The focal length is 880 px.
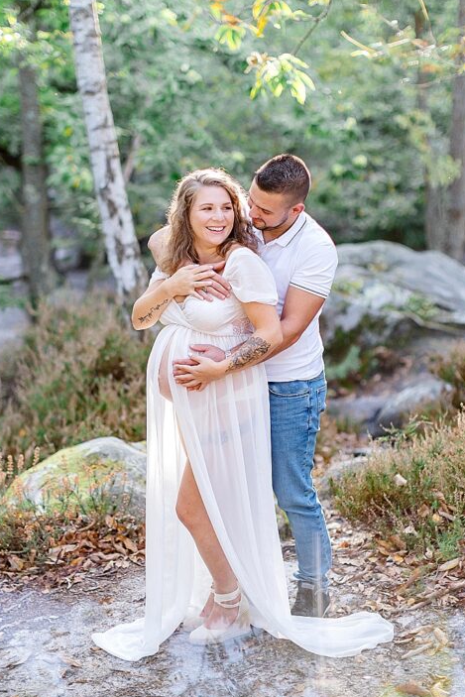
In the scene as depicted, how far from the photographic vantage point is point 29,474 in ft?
20.1

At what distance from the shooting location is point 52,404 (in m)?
7.82

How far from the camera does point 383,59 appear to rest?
1126cm

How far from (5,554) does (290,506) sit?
6.86 ft

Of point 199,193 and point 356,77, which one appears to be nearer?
point 199,193

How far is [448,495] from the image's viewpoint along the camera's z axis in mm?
5363

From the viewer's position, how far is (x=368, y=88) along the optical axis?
477 inches

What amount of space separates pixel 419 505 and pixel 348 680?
1619mm

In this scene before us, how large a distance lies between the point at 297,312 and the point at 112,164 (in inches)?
172

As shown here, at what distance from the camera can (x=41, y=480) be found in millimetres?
5974

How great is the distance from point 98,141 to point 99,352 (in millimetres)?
1922

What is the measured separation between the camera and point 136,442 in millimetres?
7153

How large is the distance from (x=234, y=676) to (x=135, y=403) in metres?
3.79

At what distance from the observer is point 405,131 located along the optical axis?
540 inches

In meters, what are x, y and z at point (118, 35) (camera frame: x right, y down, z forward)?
(-1.23, -3.39, 9.45)

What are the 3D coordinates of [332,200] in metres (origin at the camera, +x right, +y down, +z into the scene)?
(1.61, -2.38, 14.12)

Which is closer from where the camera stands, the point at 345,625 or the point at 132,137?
the point at 345,625

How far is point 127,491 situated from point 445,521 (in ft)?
6.68

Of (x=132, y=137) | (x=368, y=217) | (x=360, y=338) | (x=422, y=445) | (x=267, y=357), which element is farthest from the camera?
(x=368, y=217)

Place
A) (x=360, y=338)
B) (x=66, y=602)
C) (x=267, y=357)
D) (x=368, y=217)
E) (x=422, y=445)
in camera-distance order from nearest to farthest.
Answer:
1. (x=267, y=357)
2. (x=66, y=602)
3. (x=422, y=445)
4. (x=360, y=338)
5. (x=368, y=217)

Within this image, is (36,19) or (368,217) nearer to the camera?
(36,19)

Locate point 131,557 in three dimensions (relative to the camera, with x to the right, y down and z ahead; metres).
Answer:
(-0.62, 1.29, 5.44)

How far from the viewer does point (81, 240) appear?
15.0m
